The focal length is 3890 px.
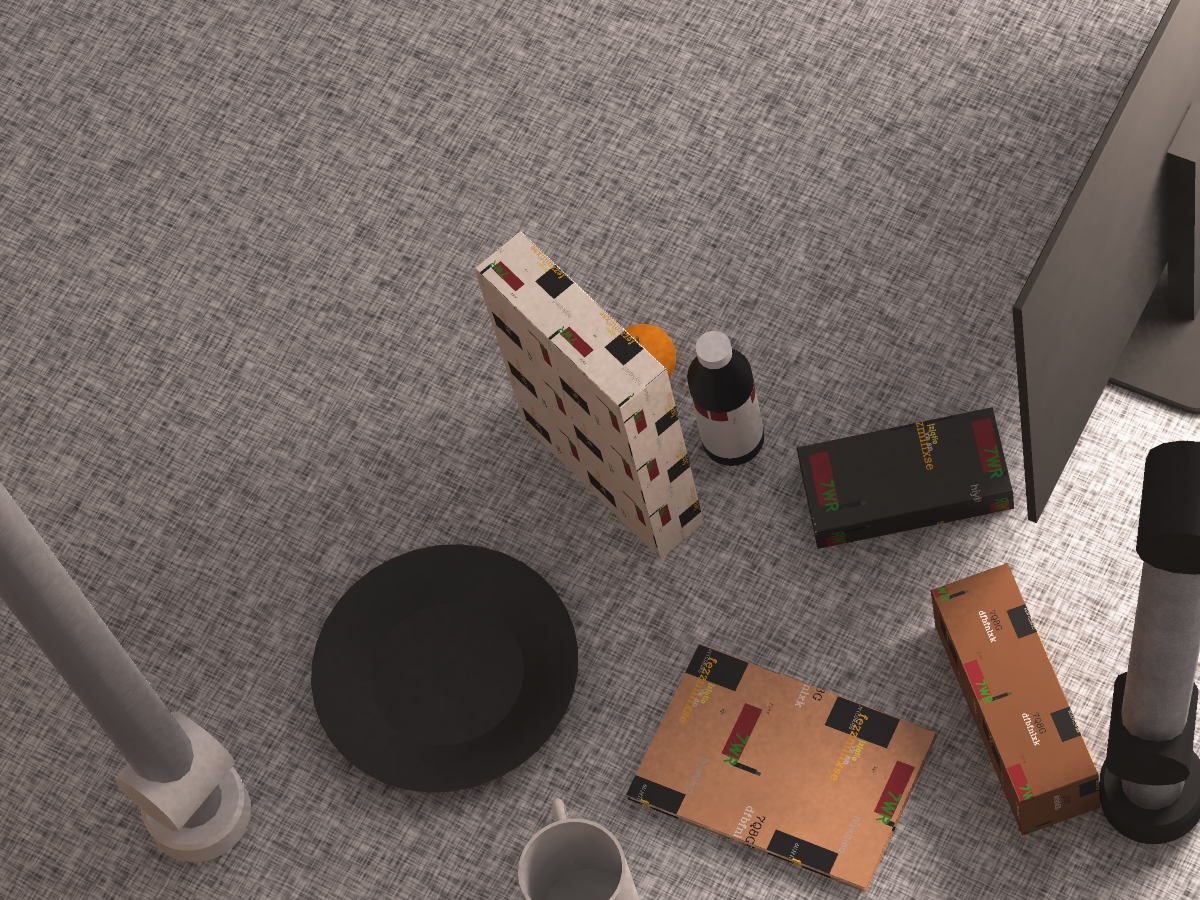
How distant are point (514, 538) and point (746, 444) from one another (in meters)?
0.222

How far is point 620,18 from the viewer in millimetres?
3674

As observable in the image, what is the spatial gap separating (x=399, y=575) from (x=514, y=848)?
0.276 m

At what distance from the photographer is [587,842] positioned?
3227 millimetres

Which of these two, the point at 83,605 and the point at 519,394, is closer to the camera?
the point at 83,605

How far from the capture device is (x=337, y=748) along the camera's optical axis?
334.6 centimetres

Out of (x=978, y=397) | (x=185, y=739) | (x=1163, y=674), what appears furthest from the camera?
(x=978, y=397)

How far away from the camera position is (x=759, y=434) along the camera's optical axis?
3.425m

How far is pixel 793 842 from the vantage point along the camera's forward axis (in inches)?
128.42

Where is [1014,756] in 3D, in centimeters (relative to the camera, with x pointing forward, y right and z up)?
(320.3, 34.1, -25.2)

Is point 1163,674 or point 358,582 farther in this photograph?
point 358,582

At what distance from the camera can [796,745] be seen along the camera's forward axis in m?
3.301

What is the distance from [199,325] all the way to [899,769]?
2.590 ft

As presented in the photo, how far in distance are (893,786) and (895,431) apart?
325 millimetres

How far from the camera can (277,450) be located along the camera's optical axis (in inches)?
138.18

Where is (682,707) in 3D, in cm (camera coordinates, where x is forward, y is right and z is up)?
(333.1, 7.1, -22.0)

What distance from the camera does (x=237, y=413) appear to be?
3.533 meters
